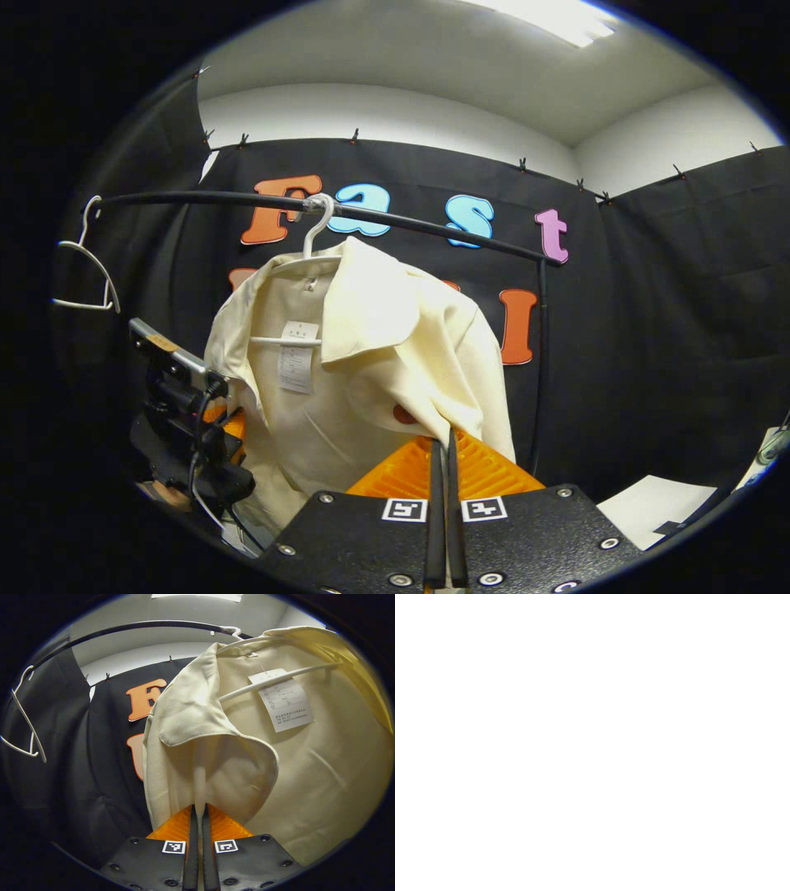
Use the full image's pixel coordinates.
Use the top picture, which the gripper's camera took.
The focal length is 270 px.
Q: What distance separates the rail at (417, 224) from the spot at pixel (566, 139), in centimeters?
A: 303.8 centimeters
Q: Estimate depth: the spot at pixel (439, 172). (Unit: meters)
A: 1.018 meters
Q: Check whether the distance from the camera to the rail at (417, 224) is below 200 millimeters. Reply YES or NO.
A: NO
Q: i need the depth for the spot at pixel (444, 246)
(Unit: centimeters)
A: 98.6 centimeters
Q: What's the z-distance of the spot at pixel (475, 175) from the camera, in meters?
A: 1.038 meters
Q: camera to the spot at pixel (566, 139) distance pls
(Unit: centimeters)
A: 195.2 centimeters
